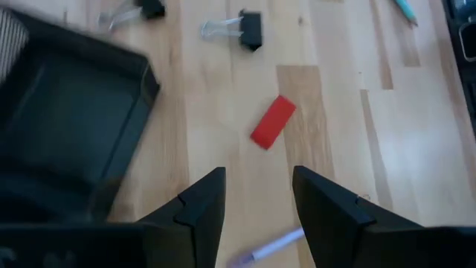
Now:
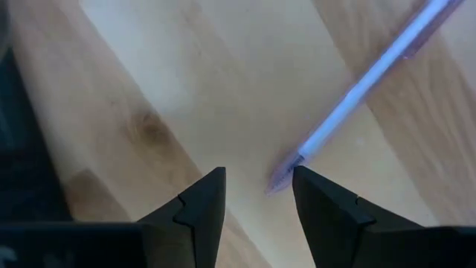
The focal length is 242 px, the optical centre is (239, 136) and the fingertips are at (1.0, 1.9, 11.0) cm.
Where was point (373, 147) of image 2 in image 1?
out of view
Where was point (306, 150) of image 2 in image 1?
[257, 256]
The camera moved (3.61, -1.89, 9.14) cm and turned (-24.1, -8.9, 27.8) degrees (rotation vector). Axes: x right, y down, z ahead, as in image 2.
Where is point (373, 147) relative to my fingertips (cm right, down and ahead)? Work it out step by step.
In image 1: out of view, so can't triangulate
Depth ≈ 12.3 cm
Right of the camera = (x − centre x) × depth ÷ focal length = (373 − 239) × 12.3 ÷ 242 = 6.8 cm
Down from the camera = (y − centre y) × depth ÷ focal length = (147 − 136) × 12.3 ÷ 242 = 0.6 cm
Offset = (right, down, depth) − fingertips = (6.8, 0.6, 12.3) − (1.0, 1.9, 11.0) = (5.8, -1.3, 1.3) cm
Between the fingers? no
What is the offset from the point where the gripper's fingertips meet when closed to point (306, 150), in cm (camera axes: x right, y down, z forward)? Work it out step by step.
In image 1: (257, 256)
Lens distortion: small
With the camera's turn undone = (257, 256) rotated by (24.1, 8.9, -27.8) degrees = (319, 122)
Parallax in y = 122 − 150 = -28 px
Pixels from centre = 122 − 136 = -14 px
Depth = (focal length × move down − pixels from centre × move ahead) ÷ parallax = (242 × (-1.89) − (-14) × 9.14) ÷ (-28) = (-457.38 − (-127.96)) ÷ (-28) = -329.42 ÷ (-28) = 11.8 cm
Right of the camera = (x − centre x) × depth ÷ focal length = (306 − 239) × 11.8 ÷ 242 = 3.3 cm
Down from the camera = (y − centre y) × depth ÷ focal length = (150 − 136) × 11.8 ÷ 242 = 0.7 cm
Offset = (right, down, depth) − fingertips = (3.3, 0.7, 11.8) − (1.0, 1.9, 11.0) = (2.3, -1.2, 0.8) cm
Between the fingers? maybe
